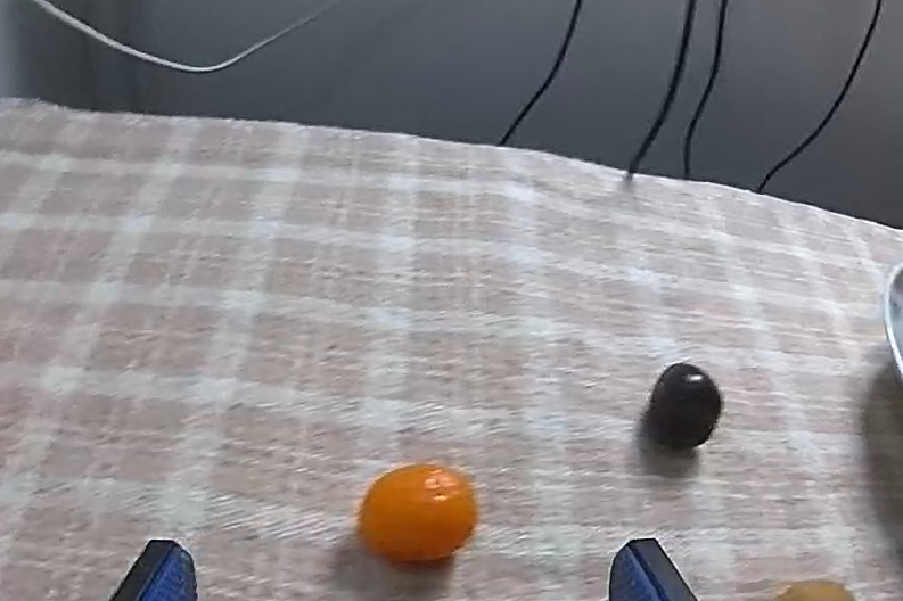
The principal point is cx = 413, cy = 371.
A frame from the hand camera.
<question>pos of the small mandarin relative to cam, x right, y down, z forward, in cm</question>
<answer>(0.3, 3.4, 16.2)</answer>
